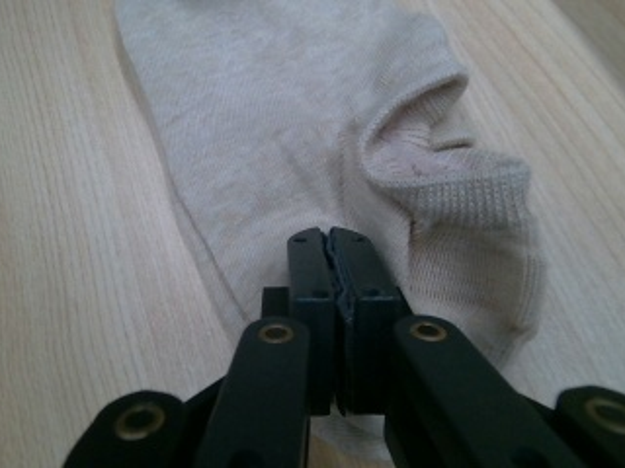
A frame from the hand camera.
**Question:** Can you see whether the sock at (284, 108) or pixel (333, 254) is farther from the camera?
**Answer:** the sock at (284, 108)

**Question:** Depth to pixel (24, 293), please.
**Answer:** 0.118 meters

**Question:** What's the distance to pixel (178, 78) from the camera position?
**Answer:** 0.136 meters

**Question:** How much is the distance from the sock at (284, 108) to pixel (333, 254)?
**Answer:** 0.064 meters

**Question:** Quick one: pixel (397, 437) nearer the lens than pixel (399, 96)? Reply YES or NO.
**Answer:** YES

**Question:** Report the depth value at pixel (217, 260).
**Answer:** 0.119 meters

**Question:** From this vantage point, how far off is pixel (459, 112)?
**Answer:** 0.128 meters

